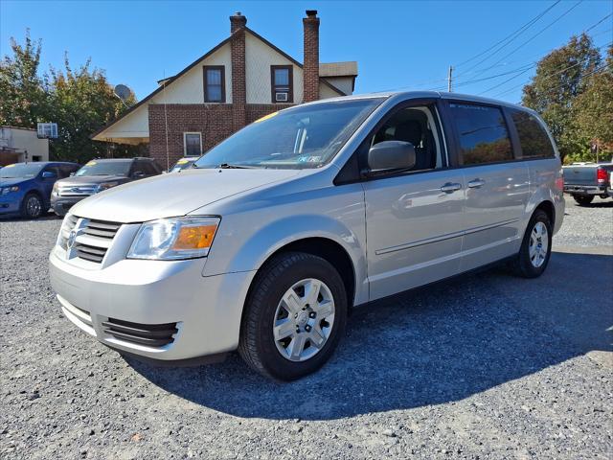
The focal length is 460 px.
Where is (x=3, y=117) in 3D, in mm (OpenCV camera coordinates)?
(-20308, -7539, 30766)

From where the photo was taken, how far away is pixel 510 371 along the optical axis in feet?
9.78

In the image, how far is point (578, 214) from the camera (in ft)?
39.6

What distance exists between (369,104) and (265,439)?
8.00ft

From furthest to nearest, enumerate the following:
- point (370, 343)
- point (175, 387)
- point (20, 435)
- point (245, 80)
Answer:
point (245, 80) > point (370, 343) > point (175, 387) > point (20, 435)

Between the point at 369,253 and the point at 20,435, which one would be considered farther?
the point at 369,253

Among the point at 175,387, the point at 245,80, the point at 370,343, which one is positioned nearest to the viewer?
the point at 175,387

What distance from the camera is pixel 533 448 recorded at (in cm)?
220

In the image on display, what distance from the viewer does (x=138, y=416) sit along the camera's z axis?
252 centimetres

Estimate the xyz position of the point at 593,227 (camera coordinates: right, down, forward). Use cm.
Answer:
(592, -5, 948)

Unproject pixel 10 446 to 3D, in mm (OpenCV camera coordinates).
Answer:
(-1451, 1057, 2248)

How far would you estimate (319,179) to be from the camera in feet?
9.59

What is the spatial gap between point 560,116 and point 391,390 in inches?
1897

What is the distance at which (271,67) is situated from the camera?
2061 centimetres

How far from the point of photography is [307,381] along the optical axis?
9.33 ft

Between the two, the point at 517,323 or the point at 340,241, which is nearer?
the point at 340,241

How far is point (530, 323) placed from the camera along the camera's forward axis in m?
3.84

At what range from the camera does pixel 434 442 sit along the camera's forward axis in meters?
2.26

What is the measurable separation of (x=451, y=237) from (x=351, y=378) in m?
1.56

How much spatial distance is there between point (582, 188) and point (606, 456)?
13780 millimetres

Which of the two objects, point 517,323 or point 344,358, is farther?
point 517,323

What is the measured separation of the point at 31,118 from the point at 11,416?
3464 centimetres

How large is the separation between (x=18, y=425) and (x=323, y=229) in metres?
1.97
